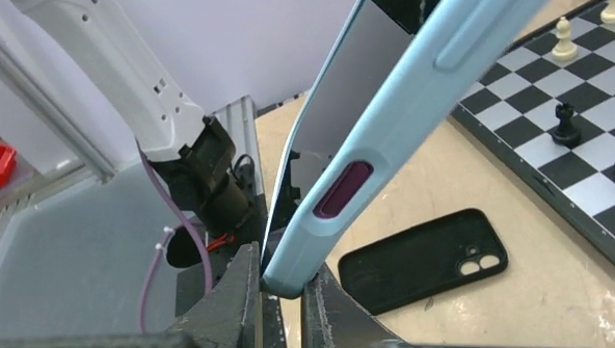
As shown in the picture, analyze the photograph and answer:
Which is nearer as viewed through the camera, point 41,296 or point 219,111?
point 41,296

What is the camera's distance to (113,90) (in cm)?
41.7

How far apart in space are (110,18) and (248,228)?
0.28 meters

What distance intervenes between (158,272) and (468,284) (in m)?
0.38

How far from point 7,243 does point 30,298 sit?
21.5 cm

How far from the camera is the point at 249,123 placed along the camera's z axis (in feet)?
2.45

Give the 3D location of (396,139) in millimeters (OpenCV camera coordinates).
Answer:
(15, -6, 78)

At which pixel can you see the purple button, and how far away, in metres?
(343, 189), 0.086 metres

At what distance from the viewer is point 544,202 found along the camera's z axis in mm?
408

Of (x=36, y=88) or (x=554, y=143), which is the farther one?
(x=36, y=88)

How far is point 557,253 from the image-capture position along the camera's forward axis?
0.39 m

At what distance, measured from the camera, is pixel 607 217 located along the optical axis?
36.9cm

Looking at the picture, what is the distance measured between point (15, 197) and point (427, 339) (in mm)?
1048

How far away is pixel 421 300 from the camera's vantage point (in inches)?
15.97

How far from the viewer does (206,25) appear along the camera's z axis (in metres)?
0.72

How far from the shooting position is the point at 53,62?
2.295ft

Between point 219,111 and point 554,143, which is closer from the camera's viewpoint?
point 554,143

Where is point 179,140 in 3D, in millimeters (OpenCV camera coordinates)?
(-129, -33, 452)
